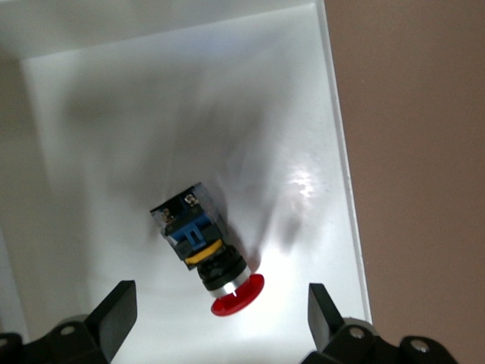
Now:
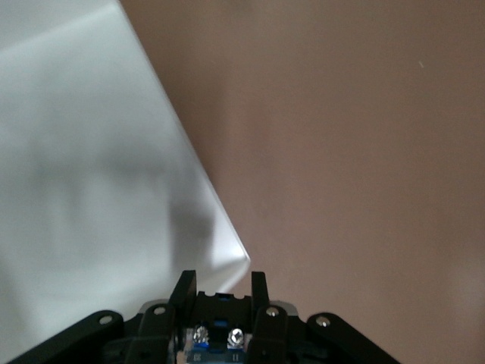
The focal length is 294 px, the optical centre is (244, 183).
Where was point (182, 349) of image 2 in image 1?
on the gripper
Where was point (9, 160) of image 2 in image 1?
[136, 161]
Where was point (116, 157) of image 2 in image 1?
[257, 193]
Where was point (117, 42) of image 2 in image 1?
[302, 50]
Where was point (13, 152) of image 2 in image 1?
[143, 154]
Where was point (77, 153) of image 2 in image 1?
[214, 176]
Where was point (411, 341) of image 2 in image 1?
out of view
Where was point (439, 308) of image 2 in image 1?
out of view
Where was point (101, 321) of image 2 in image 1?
on the gripper
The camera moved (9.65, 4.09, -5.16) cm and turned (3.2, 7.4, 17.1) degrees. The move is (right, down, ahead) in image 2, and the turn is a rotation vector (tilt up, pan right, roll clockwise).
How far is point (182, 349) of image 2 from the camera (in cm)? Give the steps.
Same point in image 1: it moves with the camera, so can't triangulate
Depth ~ 12.5 cm
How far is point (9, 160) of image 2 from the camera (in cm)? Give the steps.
Same point in image 1: (136, 161)
Lens distortion: small
Corrected for the turn = (136, 161) rotated by (-3.2, -7.4, -17.1) degrees = (92, 217)
Disparity in x = 92 - 9 = 83 px
Pixels from centre = 92 - 244 = -152 px
Depth = (focal length * move right - pixels from centre * move ahead) / disparity = (294 * 9.65 - (-152) * (-5.16)) / 83 = (2837.1 - 784.32) / 83 = 2052.78 / 83 = 24.7 cm
